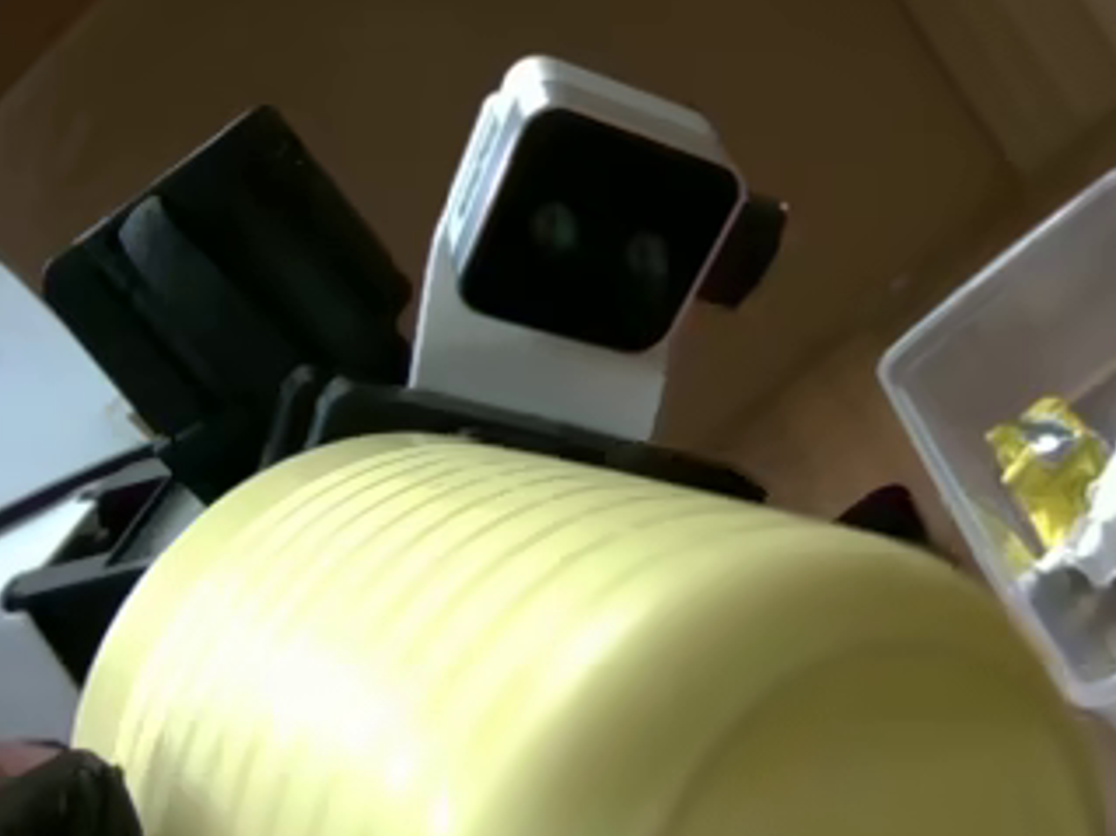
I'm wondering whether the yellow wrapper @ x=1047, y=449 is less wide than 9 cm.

yep

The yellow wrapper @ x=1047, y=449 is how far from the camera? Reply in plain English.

The yellow wrapper @ x=1047, y=449 appears at a camera distance of 56.6 cm.

